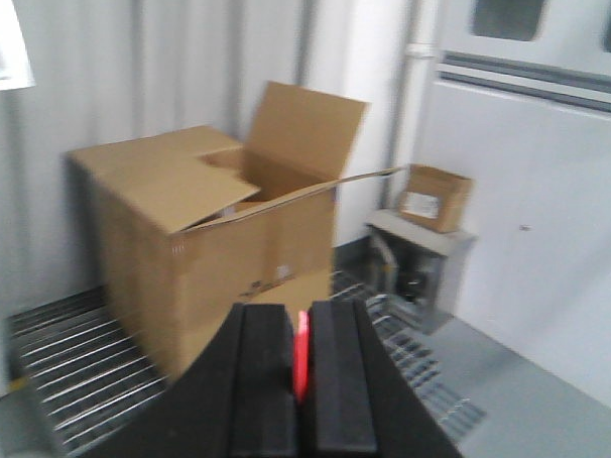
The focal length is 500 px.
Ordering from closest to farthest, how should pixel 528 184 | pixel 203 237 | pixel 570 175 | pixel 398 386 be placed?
pixel 398 386 < pixel 203 237 < pixel 570 175 < pixel 528 184

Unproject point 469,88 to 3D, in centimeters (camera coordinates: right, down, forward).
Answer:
(53.8, -46.3, 163.6)

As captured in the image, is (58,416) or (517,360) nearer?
(58,416)

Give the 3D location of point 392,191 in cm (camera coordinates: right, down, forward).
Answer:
(35.4, -15.4, 202.1)

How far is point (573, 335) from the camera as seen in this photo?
1.574 metres

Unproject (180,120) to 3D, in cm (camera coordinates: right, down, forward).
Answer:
(-40.1, -35.0, 159.0)

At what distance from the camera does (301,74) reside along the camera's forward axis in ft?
5.568

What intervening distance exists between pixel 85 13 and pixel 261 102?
532 mm

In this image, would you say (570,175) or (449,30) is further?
(449,30)

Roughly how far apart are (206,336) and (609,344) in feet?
3.839

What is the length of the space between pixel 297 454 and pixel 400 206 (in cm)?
176.4

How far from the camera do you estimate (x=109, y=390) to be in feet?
3.936

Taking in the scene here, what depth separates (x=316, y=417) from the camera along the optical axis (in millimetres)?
75

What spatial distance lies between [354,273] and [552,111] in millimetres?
981

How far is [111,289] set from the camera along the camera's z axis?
1.378m

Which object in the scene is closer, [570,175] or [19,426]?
[19,426]

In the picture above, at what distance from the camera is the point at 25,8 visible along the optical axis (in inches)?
47.44

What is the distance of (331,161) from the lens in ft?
4.305

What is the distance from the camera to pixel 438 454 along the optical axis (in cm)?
6.9

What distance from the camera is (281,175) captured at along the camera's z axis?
145.2 cm

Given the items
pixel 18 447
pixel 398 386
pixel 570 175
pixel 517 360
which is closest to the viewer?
pixel 398 386

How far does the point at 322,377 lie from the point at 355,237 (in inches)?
82.18

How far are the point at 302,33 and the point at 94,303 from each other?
1.087 m
